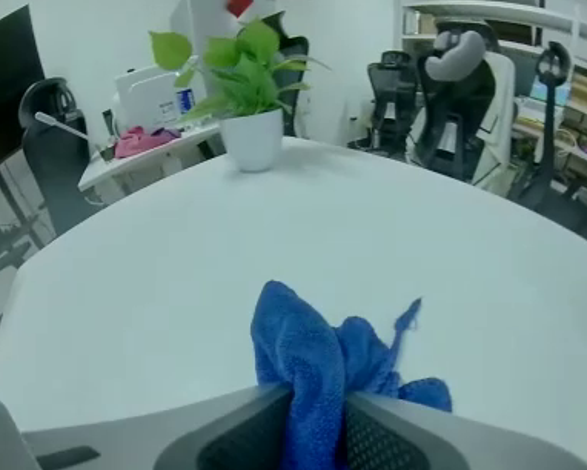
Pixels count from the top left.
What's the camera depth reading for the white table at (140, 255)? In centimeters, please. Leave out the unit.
23.2
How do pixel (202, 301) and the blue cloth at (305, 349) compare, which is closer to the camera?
blue cloth at (305, 349)
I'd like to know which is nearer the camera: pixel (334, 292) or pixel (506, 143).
pixel (334, 292)
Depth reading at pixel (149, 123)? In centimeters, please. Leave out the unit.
76.7
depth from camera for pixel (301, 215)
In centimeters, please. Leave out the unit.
24.3
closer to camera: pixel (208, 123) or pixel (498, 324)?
pixel (498, 324)
